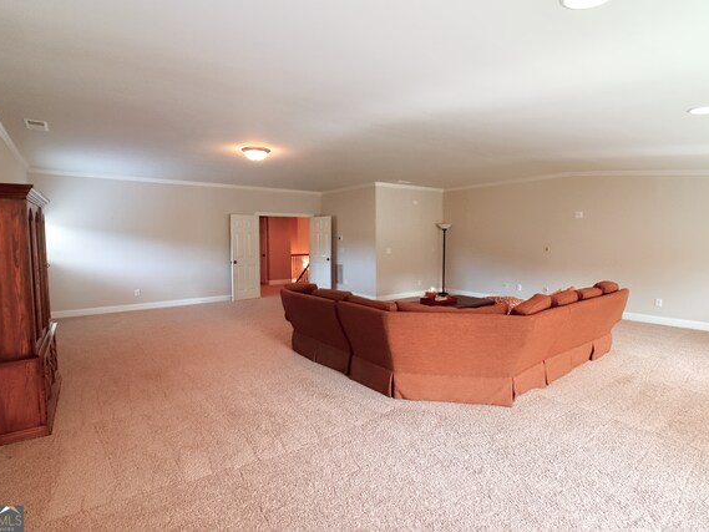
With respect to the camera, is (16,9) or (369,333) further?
(369,333)

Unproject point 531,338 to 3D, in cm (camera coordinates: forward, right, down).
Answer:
(306, 142, 58)

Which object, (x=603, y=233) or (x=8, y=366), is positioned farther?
(x=603, y=233)

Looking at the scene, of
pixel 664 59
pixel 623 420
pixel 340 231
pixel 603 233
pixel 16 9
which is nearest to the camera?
pixel 16 9

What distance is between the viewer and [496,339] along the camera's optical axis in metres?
3.02

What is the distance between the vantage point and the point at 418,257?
8.76 meters

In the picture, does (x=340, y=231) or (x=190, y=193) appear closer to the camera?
(x=190, y=193)

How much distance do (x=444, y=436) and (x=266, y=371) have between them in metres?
1.99

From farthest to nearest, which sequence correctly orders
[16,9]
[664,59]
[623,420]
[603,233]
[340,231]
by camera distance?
[340,231] → [603,233] → [623,420] → [664,59] → [16,9]

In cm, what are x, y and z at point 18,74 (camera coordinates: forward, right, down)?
(253, -234, -133)

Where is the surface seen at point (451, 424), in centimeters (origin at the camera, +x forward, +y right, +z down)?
(284, 73, 119)

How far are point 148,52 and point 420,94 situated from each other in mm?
1903

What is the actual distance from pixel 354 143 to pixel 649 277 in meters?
5.23

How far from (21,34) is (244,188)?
20.1ft

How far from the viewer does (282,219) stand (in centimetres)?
1126

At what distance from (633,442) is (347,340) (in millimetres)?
2296

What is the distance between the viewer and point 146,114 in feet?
11.0

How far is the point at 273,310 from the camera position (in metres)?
7.03

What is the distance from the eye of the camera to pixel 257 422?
2832 millimetres

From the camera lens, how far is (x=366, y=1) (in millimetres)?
1773

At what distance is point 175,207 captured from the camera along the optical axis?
729cm

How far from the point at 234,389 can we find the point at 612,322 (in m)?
4.19

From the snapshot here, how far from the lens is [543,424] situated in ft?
9.40
